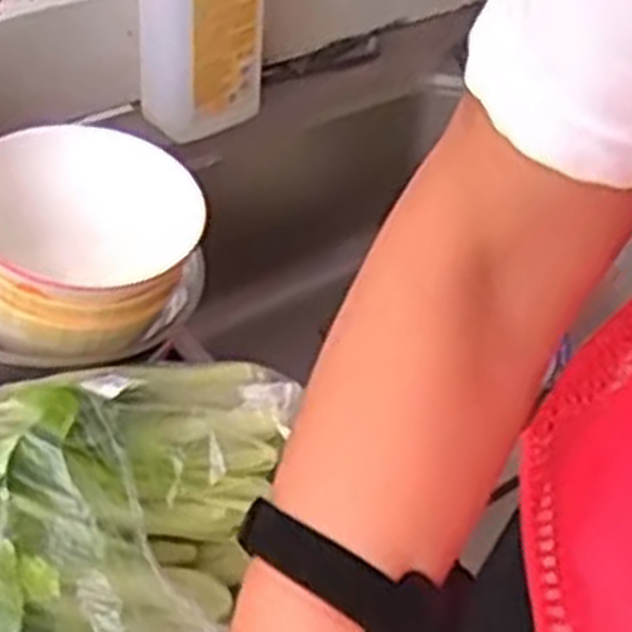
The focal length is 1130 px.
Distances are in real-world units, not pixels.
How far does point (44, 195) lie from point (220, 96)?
299mm

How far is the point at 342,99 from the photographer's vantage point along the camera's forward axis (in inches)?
43.40

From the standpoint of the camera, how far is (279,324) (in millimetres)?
1135

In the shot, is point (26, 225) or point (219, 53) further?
point (219, 53)

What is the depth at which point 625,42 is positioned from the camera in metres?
0.317

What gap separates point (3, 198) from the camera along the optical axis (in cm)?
70.0

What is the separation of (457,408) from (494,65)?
0.415 feet

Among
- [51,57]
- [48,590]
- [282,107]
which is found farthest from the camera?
[282,107]

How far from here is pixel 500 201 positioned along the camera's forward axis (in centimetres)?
38.6

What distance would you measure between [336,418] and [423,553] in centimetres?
5.7

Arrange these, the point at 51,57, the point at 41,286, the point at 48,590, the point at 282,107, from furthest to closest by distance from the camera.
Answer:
1. the point at 282,107
2. the point at 51,57
3. the point at 41,286
4. the point at 48,590

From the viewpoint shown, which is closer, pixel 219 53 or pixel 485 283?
pixel 485 283

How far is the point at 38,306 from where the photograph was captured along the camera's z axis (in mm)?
674

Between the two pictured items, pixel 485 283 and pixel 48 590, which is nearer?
pixel 485 283

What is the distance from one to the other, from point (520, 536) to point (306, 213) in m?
0.636

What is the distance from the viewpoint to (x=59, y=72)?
0.940m

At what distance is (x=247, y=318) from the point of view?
1114 millimetres

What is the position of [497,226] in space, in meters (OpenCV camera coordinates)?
(0.063, -0.031, 0.391)

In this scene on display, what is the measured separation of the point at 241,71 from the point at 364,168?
211mm

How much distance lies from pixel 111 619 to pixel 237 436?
0.423ft

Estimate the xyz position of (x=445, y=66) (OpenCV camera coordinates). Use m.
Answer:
(0.133, -0.255, 1.148)

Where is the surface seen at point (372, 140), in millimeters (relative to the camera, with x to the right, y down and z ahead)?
(56, -177, 1129)

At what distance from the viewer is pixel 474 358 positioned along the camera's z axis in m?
0.409
